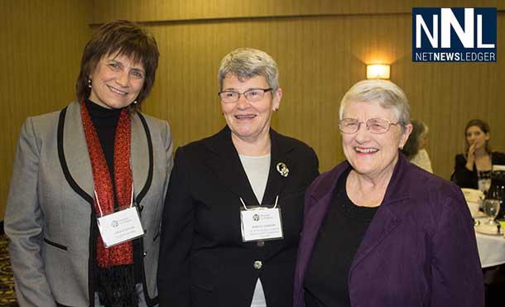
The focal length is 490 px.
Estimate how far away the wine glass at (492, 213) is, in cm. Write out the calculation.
Edge pixels: (491, 199), (491, 224)
Physical span ≈ 19.6 cm
Apparent span = 224 - 199 = 25 px
Depth = focal length × physical span / apparent span = 490 × 19.6 / 25 = 384.2 cm
